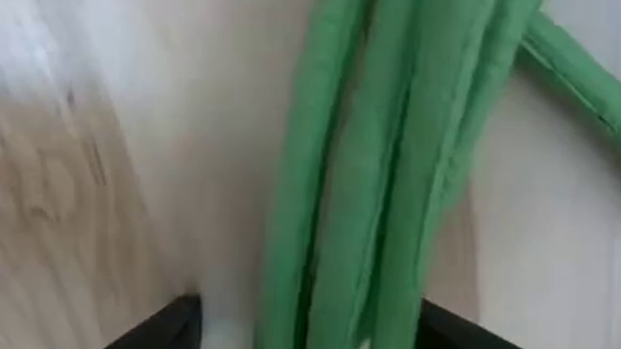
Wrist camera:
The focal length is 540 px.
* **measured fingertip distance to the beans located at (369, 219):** 3.4cm
